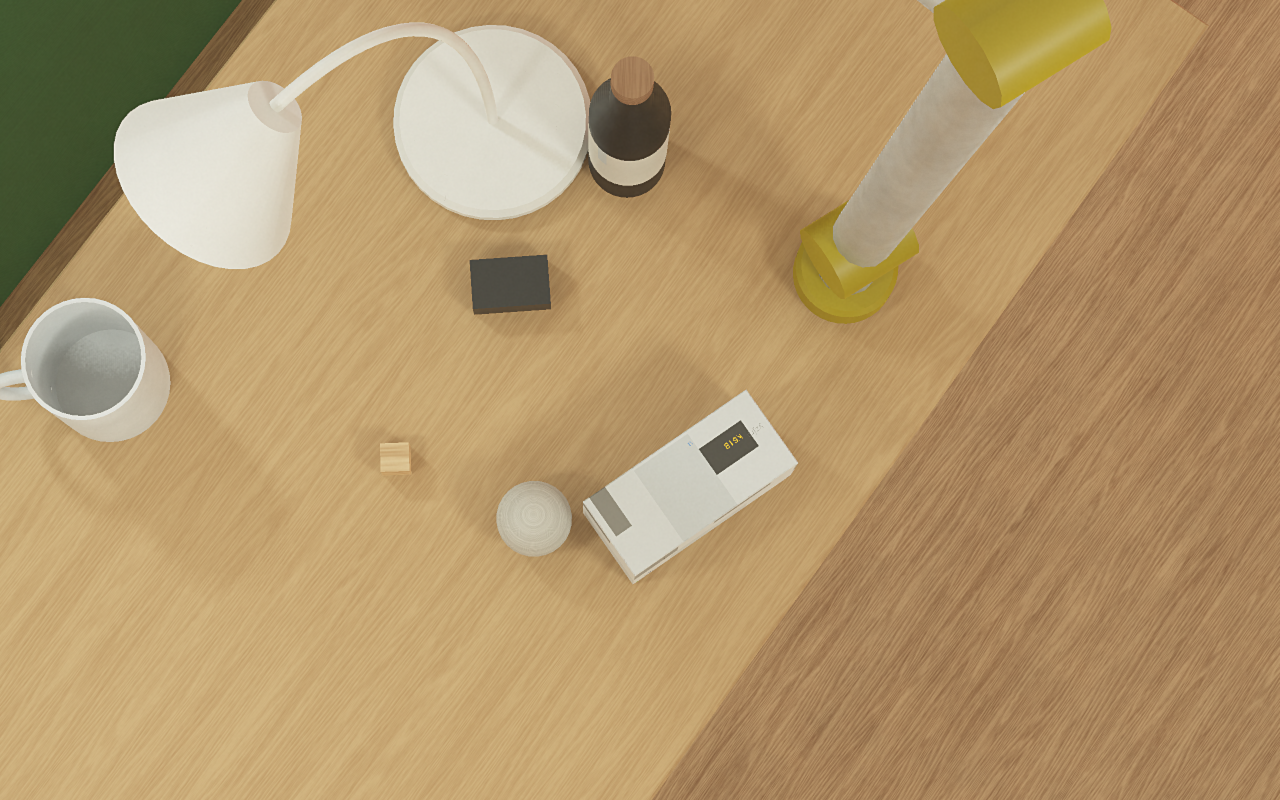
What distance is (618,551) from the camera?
6.165ft

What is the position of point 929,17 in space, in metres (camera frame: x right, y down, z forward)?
(0.228, -0.301, 2.024)

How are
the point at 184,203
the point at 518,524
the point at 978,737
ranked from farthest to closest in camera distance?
the point at 978,737 → the point at 518,524 → the point at 184,203

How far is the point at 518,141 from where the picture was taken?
1.982 metres

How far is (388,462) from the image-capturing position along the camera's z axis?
1.938 meters

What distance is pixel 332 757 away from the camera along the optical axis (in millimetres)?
1924

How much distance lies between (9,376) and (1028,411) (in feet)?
4.294

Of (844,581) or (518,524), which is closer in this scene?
(518,524)

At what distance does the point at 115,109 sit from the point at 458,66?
859mm

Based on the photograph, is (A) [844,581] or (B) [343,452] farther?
(A) [844,581]

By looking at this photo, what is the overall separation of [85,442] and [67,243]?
92.4 centimetres

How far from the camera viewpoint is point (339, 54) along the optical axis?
5.322 feet

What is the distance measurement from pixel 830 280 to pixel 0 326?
1.263 m

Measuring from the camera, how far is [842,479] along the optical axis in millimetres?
1965

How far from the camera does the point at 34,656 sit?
1931 millimetres

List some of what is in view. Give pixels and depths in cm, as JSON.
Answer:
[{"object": "block", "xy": [510, 284], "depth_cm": 196.0}, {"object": "mug", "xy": [92, 370], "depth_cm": 196.1}]

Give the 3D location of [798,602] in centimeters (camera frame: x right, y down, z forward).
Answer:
(17.2, 22.0, 278.9)

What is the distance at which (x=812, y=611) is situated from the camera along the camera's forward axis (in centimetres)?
278.8
